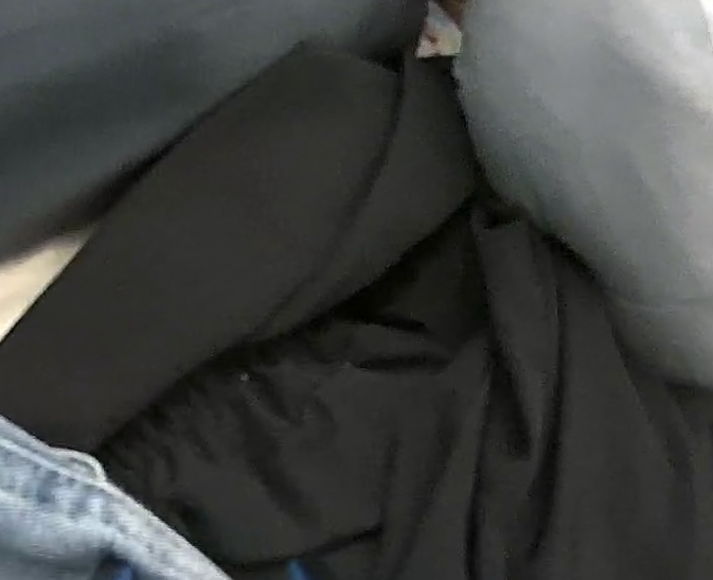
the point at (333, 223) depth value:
21 cm
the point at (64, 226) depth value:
21 cm
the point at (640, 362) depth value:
24 cm
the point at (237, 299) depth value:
20 cm
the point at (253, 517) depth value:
18 cm
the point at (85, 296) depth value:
19 cm
